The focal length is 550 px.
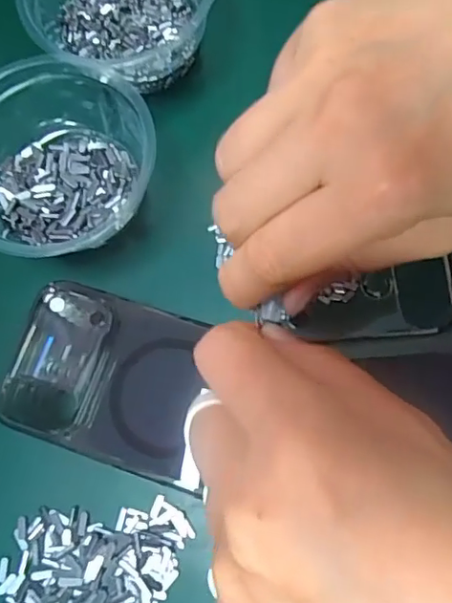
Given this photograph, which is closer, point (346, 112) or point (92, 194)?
point (346, 112)

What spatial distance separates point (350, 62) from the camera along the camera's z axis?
0.146 metres

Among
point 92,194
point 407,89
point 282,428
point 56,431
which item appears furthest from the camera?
point 92,194

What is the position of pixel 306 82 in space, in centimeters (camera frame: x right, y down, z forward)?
(2.3, -6.1, 15.4)

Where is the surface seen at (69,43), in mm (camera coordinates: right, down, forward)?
(-92, -154, 349)

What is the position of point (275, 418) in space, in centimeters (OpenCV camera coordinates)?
(1.1, 2.6, 12.2)

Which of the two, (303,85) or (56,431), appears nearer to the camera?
(303,85)

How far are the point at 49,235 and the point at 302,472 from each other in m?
0.247

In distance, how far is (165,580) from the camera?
11.05 inches

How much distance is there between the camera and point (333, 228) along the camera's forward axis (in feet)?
0.488

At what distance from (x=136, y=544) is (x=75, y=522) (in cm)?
3.6

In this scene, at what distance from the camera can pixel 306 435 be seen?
0.118 metres

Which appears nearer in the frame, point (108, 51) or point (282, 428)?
point (282, 428)

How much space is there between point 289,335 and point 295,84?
0.243 ft

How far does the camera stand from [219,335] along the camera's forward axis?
0.486ft

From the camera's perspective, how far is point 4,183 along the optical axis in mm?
332

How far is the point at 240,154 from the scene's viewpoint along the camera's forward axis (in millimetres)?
172

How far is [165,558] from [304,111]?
0.761 feet

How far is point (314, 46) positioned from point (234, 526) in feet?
0.417

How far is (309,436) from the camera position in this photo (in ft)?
0.387

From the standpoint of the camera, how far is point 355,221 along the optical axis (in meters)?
0.144

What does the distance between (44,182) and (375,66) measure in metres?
0.237

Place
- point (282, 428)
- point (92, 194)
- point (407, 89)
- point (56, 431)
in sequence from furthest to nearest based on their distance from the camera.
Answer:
point (92, 194) > point (56, 431) > point (407, 89) > point (282, 428)
